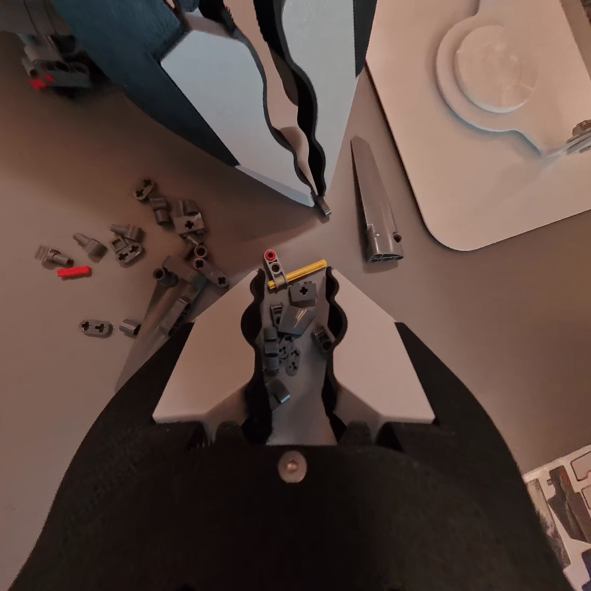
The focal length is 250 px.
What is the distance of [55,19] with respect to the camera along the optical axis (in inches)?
4.78

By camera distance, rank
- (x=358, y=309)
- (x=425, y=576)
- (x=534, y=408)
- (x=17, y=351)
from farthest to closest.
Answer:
(x=534, y=408)
(x=17, y=351)
(x=358, y=309)
(x=425, y=576)

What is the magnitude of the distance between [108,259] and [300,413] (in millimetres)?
147

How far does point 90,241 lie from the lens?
0.14m

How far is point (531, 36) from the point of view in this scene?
183 mm

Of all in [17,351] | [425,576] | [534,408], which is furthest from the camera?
[534,408]

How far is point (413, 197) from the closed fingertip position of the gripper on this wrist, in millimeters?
98

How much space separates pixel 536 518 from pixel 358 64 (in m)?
0.14

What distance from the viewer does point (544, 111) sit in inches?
7.04

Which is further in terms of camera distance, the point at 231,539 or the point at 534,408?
the point at 534,408

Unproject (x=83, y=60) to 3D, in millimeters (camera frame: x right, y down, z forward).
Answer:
(-124, -138, 145)

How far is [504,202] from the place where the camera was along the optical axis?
175 millimetres

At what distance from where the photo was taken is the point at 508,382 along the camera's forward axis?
16.9cm

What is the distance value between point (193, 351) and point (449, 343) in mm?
162

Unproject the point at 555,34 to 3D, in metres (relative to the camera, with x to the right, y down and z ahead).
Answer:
(0.196, -0.197, 0.187)

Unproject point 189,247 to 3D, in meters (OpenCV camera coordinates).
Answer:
(-0.063, -0.028, 0.146)

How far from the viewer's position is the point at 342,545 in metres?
0.04

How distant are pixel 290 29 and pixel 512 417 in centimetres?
24.0

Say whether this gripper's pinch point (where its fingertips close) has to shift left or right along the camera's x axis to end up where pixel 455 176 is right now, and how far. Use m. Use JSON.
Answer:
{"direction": "right", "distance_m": 0.110}

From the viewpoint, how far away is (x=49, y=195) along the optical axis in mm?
145

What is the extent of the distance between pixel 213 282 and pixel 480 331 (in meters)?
0.18

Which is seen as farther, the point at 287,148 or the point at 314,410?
the point at 314,410

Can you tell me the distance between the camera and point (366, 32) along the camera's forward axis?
3.46 inches

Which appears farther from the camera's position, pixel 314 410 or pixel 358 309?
pixel 314 410

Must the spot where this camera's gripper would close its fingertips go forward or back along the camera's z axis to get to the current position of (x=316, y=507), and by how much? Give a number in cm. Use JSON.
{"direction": "back", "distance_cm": 10.8}

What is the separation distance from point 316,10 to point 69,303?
0.18 metres

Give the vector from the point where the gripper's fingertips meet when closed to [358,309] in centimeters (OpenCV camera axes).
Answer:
(2.5, 2.1, -5.3)
